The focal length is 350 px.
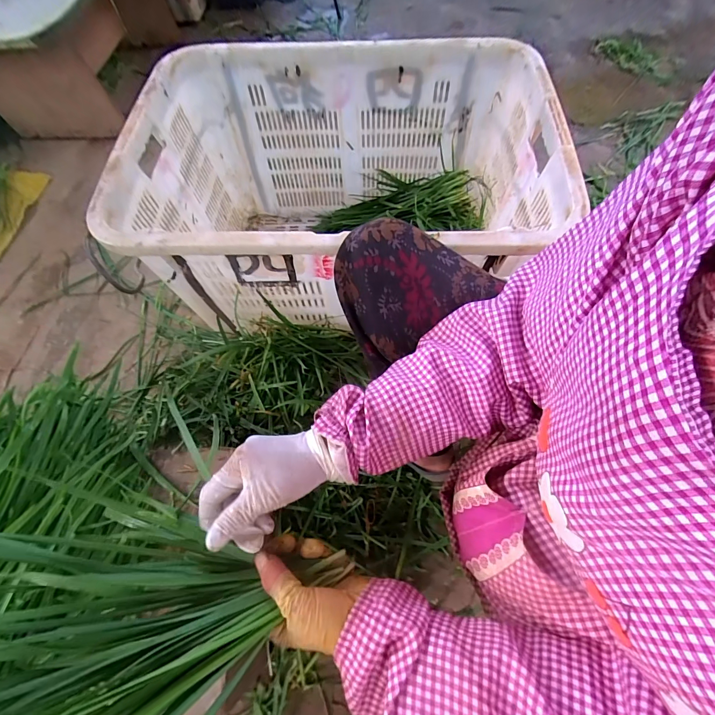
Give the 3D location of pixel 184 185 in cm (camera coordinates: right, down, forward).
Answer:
(-33.2, -33.1, 67.5)

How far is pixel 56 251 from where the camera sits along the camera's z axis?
2.991 ft

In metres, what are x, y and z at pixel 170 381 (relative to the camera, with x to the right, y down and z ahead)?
(-0.389, 0.050, 0.732)

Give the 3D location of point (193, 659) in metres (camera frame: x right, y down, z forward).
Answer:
(-0.116, 0.214, 0.248)

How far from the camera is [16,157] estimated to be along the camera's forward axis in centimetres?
106.9

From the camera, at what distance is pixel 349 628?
0.880 ft

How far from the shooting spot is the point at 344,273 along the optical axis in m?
0.379

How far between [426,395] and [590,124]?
126.9 cm

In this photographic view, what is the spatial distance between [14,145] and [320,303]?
120.7cm

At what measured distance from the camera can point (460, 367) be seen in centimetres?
32.3

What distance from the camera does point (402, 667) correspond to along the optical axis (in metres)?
0.251

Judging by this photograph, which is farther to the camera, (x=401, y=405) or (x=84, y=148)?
(x=84, y=148)

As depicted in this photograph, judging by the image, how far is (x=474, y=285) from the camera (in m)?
0.380

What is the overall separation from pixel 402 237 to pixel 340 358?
320mm

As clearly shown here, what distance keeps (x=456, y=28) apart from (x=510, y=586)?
1975mm

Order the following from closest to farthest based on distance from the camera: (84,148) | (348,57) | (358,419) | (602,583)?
(602,583), (358,419), (348,57), (84,148)

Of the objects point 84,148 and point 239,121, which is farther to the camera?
point 84,148

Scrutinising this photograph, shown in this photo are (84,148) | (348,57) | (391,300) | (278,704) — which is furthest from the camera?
(84,148)

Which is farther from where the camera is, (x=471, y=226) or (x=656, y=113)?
(x=656, y=113)

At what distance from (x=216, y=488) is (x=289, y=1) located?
1765 millimetres

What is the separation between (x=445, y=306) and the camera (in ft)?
1.217

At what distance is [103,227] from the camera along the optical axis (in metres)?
0.464

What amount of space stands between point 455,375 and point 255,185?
77.1 cm
